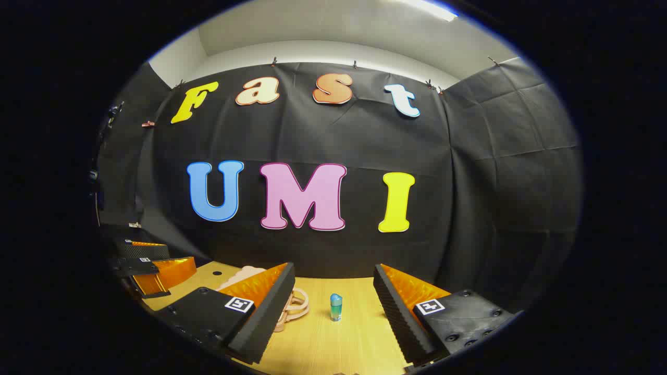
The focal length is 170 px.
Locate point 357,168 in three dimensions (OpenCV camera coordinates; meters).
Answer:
(0.098, -0.113, 0.697)

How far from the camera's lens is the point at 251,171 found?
0.64 meters

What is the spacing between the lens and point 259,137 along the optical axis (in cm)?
64.3

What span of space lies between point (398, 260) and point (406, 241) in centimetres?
11.8

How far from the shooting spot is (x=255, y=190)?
642 mm

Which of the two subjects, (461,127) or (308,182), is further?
(461,127)

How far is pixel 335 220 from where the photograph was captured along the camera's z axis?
685mm

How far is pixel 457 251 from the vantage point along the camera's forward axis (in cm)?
66.0

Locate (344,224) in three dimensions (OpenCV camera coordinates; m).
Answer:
(0.043, 0.157, 0.694)

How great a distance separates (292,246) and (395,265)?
522 mm

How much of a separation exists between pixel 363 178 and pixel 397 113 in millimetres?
471

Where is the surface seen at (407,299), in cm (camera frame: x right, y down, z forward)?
(4.5, 7.5, 7.5)

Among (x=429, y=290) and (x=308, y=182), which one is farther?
(x=308, y=182)

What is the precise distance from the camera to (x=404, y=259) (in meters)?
0.74

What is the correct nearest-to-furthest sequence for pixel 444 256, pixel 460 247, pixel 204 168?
1. pixel 204 168
2. pixel 460 247
3. pixel 444 256

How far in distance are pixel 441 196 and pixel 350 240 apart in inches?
21.16

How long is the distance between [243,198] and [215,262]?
0.53 m

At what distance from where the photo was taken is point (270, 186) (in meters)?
0.65

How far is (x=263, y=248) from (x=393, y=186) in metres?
0.67

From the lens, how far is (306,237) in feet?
2.25

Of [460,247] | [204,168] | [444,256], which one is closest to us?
[204,168]

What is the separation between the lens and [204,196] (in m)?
0.59

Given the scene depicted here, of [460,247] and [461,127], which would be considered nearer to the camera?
[460,247]
